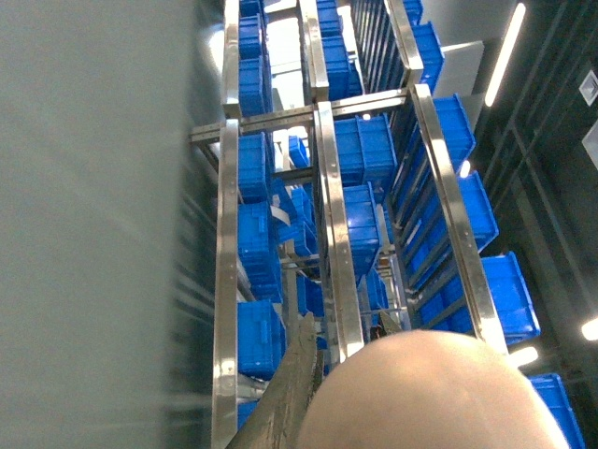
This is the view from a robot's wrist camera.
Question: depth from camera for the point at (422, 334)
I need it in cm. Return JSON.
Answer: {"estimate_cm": 7.9}

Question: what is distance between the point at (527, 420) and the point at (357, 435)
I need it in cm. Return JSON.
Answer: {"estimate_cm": 2.9}

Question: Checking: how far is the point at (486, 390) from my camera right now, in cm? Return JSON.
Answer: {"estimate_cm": 6.6}

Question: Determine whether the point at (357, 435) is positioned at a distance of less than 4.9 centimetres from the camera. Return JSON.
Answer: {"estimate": false}

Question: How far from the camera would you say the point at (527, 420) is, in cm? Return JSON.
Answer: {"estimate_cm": 6.3}

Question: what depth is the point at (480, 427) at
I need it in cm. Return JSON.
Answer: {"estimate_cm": 6.1}

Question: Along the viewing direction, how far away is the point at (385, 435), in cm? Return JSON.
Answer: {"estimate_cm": 6.4}

